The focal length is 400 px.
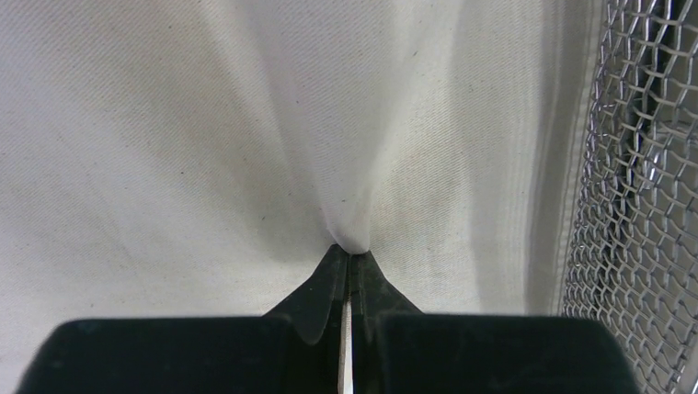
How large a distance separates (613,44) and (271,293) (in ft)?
0.451

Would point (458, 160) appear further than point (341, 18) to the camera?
Yes

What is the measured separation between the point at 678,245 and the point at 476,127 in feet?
0.262

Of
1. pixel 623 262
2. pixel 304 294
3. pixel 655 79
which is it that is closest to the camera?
pixel 304 294

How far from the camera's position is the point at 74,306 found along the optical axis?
0.144 metres

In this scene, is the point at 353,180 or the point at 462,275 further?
the point at 462,275

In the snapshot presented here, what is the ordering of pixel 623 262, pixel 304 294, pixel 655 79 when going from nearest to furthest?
pixel 304 294
pixel 655 79
pixel 623 262

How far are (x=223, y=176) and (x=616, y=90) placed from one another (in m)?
0.122

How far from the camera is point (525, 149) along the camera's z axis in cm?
12.9

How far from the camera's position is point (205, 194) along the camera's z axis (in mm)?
124

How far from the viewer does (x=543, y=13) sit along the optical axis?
106 mm

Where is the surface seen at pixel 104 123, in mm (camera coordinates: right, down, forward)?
(-67, -20, 109)

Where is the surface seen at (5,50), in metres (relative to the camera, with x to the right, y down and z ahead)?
(-0.083, -0.035, 0.097)

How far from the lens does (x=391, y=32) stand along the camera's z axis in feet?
0.341

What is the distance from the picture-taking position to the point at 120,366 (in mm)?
31

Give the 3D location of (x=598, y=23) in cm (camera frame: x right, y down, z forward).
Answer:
(6.9, -4.8, 10.9)

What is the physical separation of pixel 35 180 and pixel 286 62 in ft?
0.268

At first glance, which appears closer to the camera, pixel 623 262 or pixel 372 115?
pixel 372 115

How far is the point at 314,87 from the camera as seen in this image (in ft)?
0.358

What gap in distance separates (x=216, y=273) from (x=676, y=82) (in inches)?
6.12

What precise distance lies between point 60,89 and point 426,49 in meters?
0.096

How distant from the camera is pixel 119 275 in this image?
5.45 inches

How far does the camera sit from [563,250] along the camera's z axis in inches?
6.14
